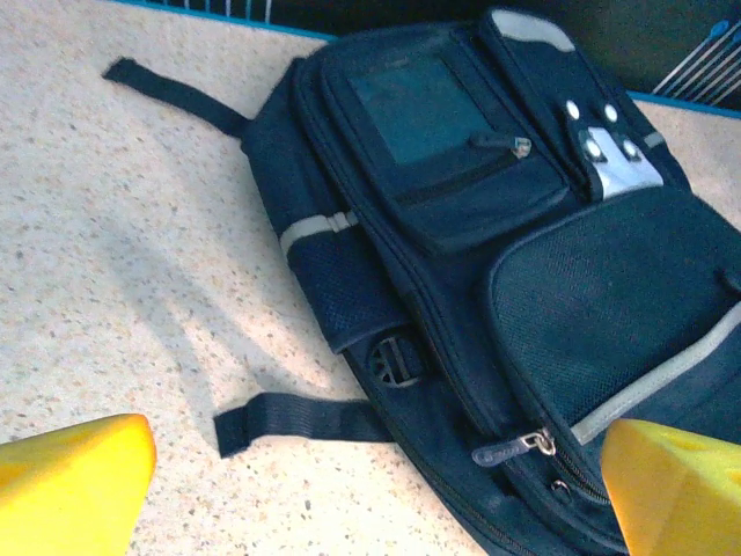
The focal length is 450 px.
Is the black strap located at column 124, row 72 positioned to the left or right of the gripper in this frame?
Left
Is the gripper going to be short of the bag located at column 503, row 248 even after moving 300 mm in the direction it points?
No
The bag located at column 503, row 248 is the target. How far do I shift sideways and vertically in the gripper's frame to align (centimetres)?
Right by 7.2 cm, down by 3.1 cm
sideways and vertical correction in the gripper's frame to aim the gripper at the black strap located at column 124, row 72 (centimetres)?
Left by 20.2 cm, up by 5.7 cm
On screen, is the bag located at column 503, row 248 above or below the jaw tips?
Above
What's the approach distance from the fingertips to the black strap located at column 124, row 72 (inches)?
~12.5 in
